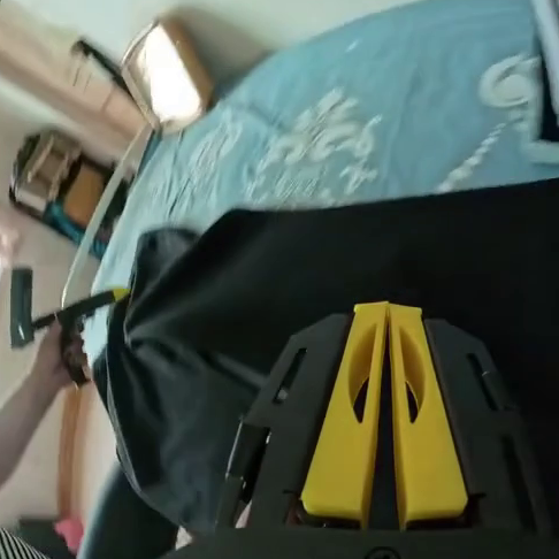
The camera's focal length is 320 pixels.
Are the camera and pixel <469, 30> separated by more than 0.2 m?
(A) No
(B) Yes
B
